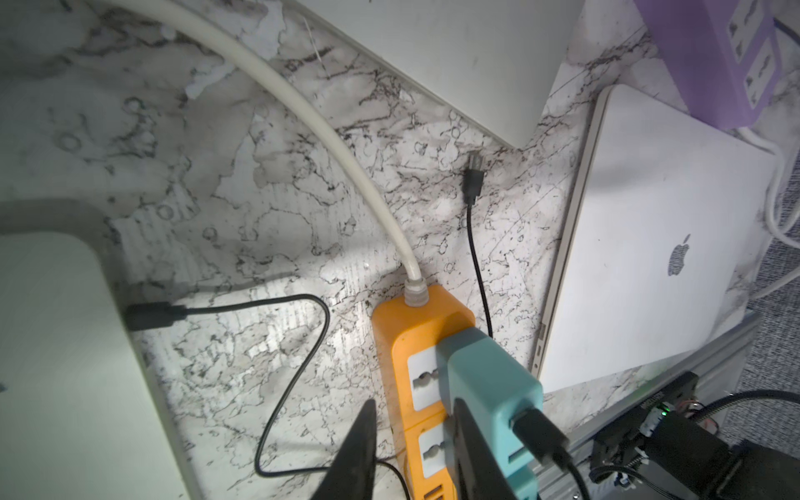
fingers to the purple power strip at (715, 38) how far 26.9cm
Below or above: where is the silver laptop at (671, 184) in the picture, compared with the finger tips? above
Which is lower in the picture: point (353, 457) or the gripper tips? point (353, 457)
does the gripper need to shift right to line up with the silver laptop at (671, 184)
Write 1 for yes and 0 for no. 1
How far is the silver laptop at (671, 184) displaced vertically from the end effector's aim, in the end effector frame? 3.6cm up
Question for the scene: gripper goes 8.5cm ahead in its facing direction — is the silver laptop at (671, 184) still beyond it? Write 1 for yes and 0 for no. 1
